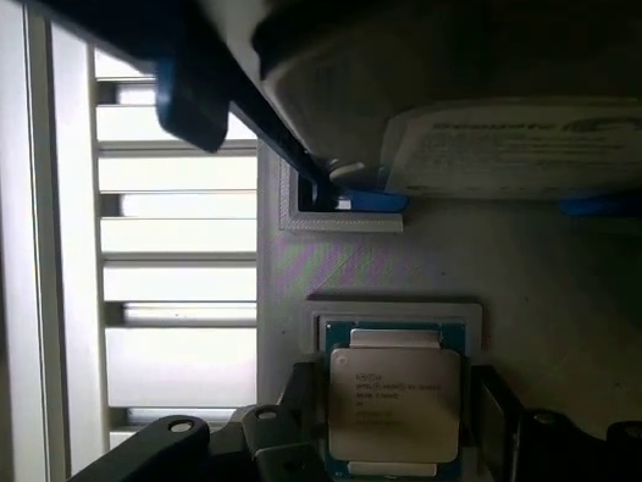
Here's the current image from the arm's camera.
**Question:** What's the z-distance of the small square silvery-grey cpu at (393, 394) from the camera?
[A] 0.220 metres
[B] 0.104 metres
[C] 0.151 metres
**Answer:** C

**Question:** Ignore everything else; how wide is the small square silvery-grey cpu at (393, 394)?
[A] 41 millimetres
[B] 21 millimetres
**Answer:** A

